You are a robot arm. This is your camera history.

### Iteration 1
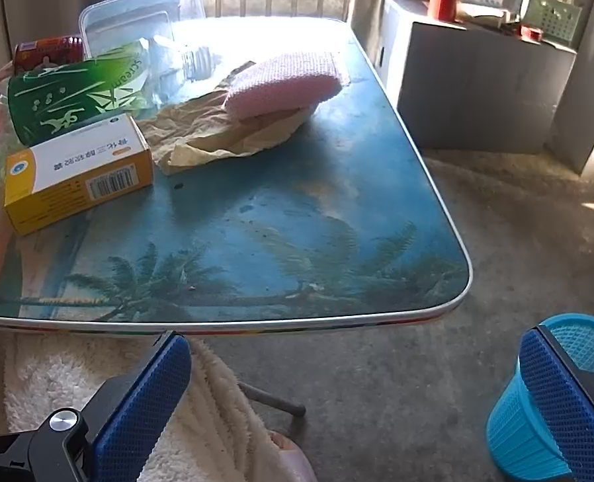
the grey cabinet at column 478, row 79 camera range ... 1007 millimetres
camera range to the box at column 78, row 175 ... 252 millimetres
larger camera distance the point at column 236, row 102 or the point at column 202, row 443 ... The point at column 236, row 102
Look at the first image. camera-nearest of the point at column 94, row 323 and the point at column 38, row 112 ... The point at column 94, row 323

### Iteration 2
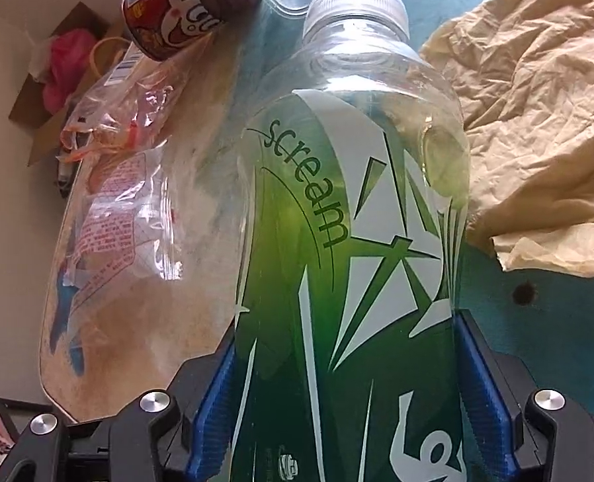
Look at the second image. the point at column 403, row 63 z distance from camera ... 110 millimetres
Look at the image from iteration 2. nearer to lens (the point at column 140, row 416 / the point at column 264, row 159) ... The point at column 140, row 416
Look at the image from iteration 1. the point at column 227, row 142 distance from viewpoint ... 317 millimetres
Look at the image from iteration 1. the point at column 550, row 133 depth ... 1225 millimetres
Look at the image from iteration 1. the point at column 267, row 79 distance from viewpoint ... 312 millimetres
